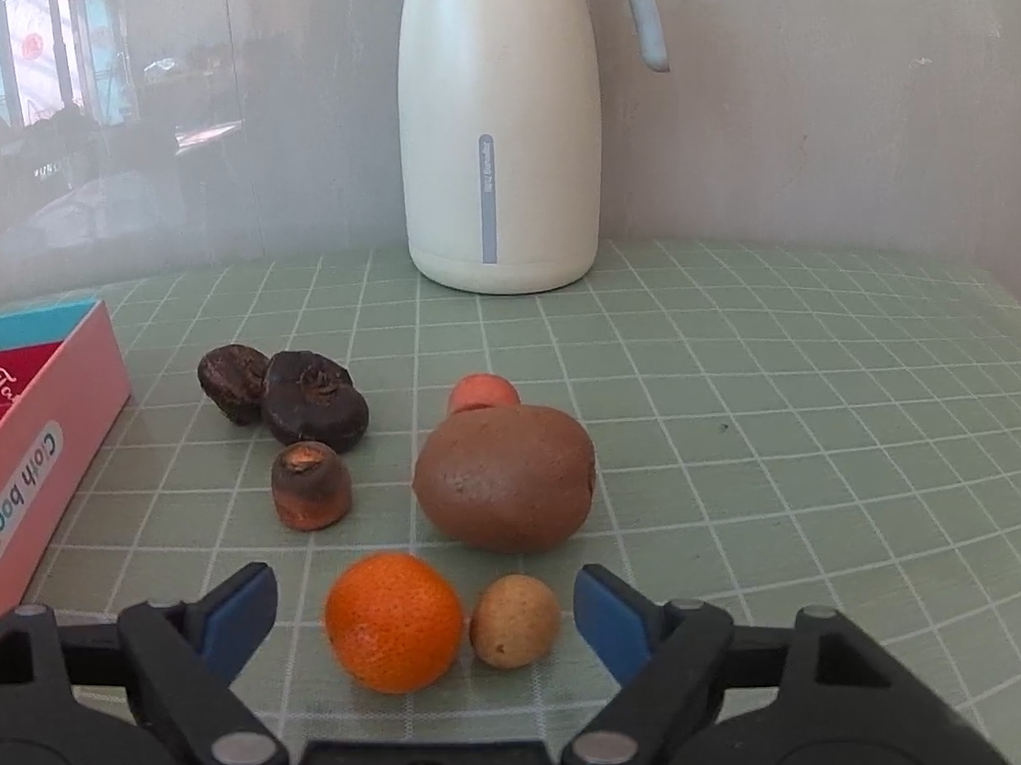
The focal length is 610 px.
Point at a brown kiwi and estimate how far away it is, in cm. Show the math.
Pixel: (505, 478)
Edge pixels: (429, 436), (588, 515)
Apparent span = √((588 − 429)² + (515 − 436)²) = 178 px
Real span ≈ 5.8 cm
Depth = focal length × real span / apparent span = 610 × 5.8 / 178 = 19.9 cm
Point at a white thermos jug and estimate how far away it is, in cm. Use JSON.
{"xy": [499, 93], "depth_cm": 30.2}
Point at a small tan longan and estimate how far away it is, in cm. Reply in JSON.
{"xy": [514, 620], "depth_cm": 15.9}
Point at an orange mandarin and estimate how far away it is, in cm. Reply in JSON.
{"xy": [394, 624], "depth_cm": 14.9}
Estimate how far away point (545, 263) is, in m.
0.358
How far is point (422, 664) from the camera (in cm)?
15.0
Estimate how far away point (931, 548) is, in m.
0.180
